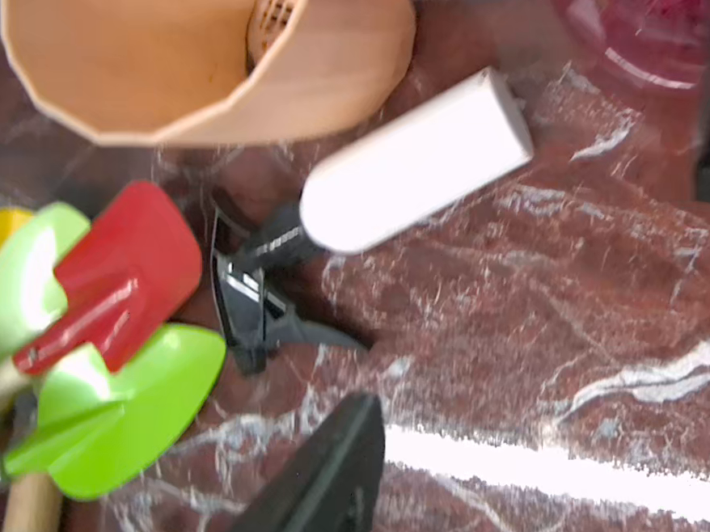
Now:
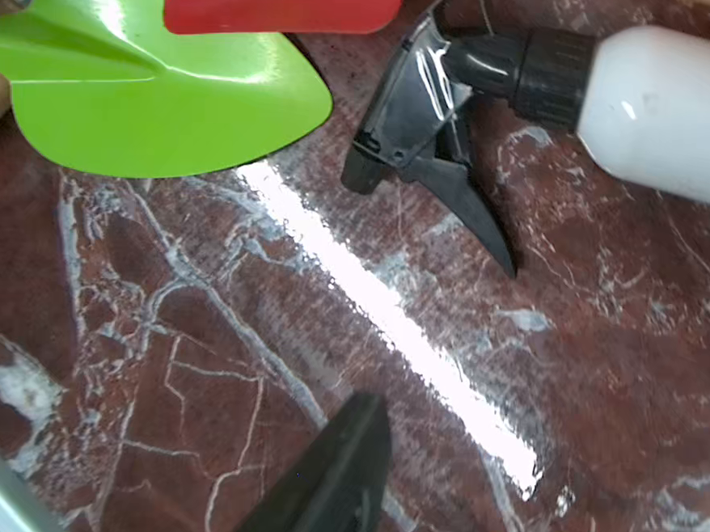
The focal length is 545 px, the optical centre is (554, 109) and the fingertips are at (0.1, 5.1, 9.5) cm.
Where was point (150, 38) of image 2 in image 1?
[110, 385]
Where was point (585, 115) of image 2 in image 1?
[313, 235]
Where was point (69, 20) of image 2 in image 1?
[60, 413]
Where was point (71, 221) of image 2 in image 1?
[132, 530]
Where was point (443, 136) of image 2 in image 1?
[268, 306]
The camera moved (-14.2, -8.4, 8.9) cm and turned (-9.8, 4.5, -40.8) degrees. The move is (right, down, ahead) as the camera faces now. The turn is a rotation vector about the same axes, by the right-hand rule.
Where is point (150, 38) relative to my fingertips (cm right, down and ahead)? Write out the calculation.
Same point in image 1: (110, 385)
Lens distortion: small, but non-square pixels can throw off triangulation
Estimated depth ~ 20.1 cm
Right of the camera ~ -14.9 cm
Down from the camera ~ -2.4 cm
Offset = (right, down, depth) - fingertips = (-14.9, -2.4, 20.1) - (0.1, 5.1, 9.5) = (-15.0, -7.5, 10.6) cm
Between the fingers? no
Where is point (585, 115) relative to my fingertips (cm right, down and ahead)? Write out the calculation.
Same point in image 1: (313, 235)
Lens distortion: small
Corrected for the turn = (313, 235) rotated by (9.8, -4.5, 40.8) degrees = (269, -59)
Parallax in x = 269 - 585 = -316 px
Pixels from centre = 269 - 554 = -285 px
Depth = (focal length * move right - pixels from centre * move ahead) / parallax = (545 * (-14.2) - (-285) * 8.9) / (-316) = (-7739 - (-2536.5)) / (-316) = -5202.5 / (-316) = 16.5 cm
Right of the camera = (x - centre x) * depth / focal length = (585 - 554) * 16.5 / 545 = 0.9 cm
Down from the camera = (y - centre y) * depth / focal length = (115 - 109) * 16.5 / 545 = 0.2 cm
Offset = (right, down, depth) - fingertips = (0.9, 0.2, 16.5) - (0.1, 5.1, 9.5) = (0.8, -4.9, 7.0) cm
Between the fingers? no
